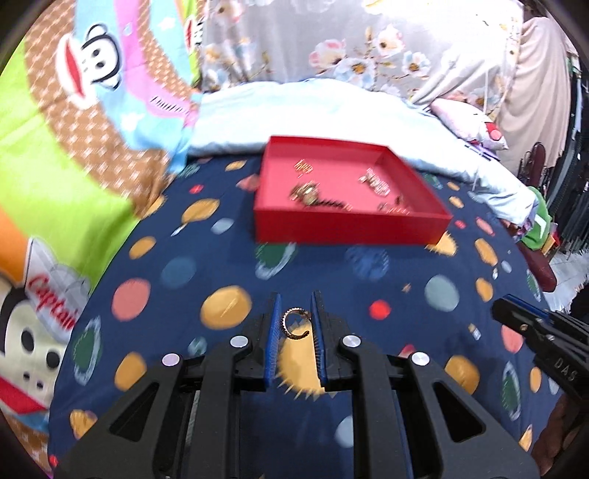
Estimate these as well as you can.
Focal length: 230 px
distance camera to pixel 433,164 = 438 millimeters
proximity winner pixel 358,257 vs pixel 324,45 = pixel 358,257
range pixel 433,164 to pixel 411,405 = 534 millimeters
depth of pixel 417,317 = 194 millimeters
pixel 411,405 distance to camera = 51 millimeters
